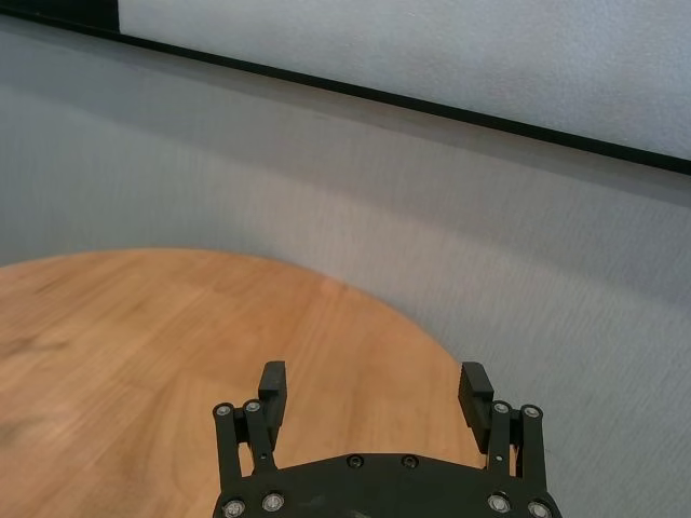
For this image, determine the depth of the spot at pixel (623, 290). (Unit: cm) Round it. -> I'd say 43 cm.
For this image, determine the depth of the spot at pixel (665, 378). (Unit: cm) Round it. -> I'd say 44 cm.
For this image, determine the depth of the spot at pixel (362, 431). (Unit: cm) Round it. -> I'd say 36 cm.
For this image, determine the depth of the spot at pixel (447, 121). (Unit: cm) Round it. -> I'd say 45 cm.
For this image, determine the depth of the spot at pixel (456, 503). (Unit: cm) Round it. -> I'd say 10 cm.
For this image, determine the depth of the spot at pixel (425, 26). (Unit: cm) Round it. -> I'd say 41 cm.
